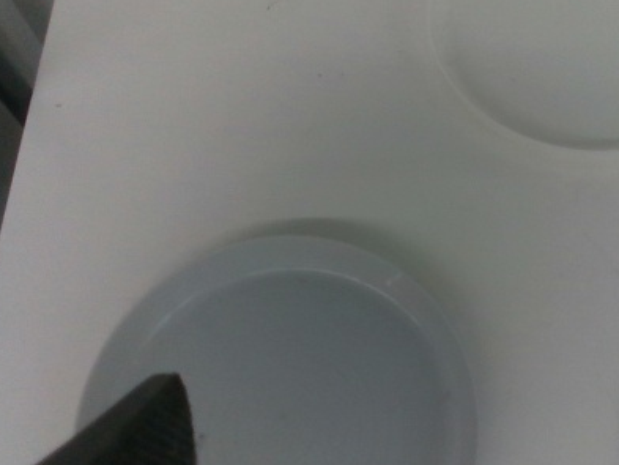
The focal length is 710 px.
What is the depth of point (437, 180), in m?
0.40
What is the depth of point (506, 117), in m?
0.42
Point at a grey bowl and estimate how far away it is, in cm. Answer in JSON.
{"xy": [289, 375], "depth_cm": 35.4}
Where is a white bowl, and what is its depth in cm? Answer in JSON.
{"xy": [591, 44], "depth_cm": 44.5}
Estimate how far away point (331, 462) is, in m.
0.34
